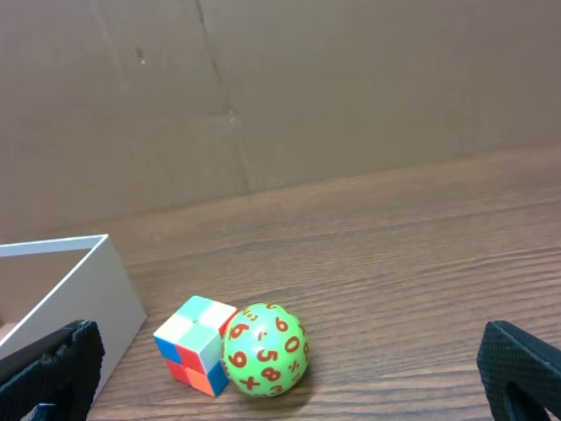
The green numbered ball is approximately 0.061m in width.
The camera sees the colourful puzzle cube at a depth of 0.304m.
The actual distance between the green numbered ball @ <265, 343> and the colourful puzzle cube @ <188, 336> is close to 0.069m.
